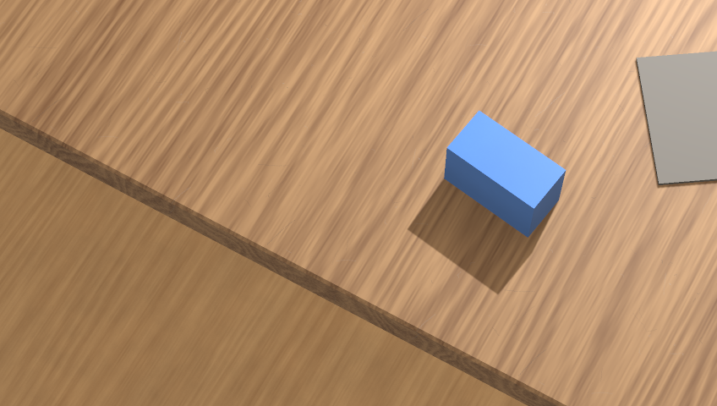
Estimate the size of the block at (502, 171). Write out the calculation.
Physical size: about 7.5 cm
Edges: (455, 139), (552, 207)
Size in the image = sqrt((552 - 455)^2 + (207 - 139)^2) = 118 px
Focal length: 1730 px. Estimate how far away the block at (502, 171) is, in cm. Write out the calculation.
Distance from the camera = focal length * physical size / size in the image = 1730 * 7.5 / 118 = 110.0 cm
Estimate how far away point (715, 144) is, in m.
1.092
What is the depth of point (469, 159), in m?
1.043
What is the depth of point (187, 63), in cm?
112.1
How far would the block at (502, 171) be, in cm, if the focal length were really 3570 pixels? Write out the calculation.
Distance from the camera = focal length * physical size / size in the image = 3570 * 7.5 / 118 = 226.9 cm
